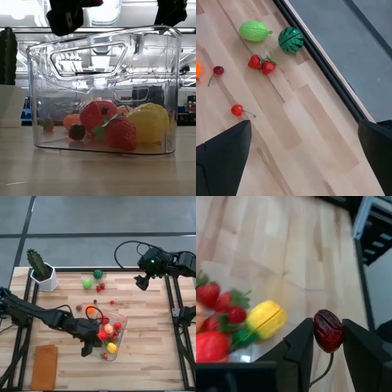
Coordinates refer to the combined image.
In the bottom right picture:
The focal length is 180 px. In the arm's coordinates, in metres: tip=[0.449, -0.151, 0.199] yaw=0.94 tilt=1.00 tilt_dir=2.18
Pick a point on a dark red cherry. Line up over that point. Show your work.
Dark red cherry: pixel (327, 330)
Spot straight below the gripper: (328, 326)
Offset right in the image ≈ -0.007 m
Offset up in the image ≈ -0.009 m
Image right, in the arm's axes = (cos(yaw), sin(yaw)) = (cos(0.94), sin(0.94)) = (0.590, 0.808)
Image up, in the arm's axes = (-sin(yaw), cos(yaw)) = (-0.808, 0.590)
Move = offset right × image right + offset up × image up = -0.007 × (0.590, 0.808) + (-0.009) × (-0.808, 0.590) = (0.003, -0.011) m
New position = tip + move = (0.449, -0.151) + (0.003, -0.011) = (0.452, -0.162) m
Distance to move = √(0.003² + (-0.011)²) = 0.011 m
Lined up before moving (within 0.02 m)? 0.011 < 0.02, so yes
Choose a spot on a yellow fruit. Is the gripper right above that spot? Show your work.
Yellow fruit: pixel (266, 318)
Spot straight below the gripper: (328, 326)
Offset right in the image ≈ -0.013 m
Offset up in the image ≈ 0.059 m
Image right, in the arm's axes = (cos(yaw), sin(yaw)) = (cos(0.94), sin(0.94)) = (0.590, 0.808)
Image up, in the arm's axes = (-sin(yaw), cos(yaw)) = (-0.808, 0.590)
Move = offset right × image right + offset up × image up = -0.013 × (0.590, 0.808) + 0.059 × (-0.808, 0.590) = (-0.055, 0.024) m
New position = tip + move = (0.449, -0.151) + (-0.055, 0.024) = (0.394, -0.127) m
Distance to move = √((-0.055)² + 0.024²) = 0.060 m
Lined up (within 0.02 m)? 0.060 ≥ 0.02, so no
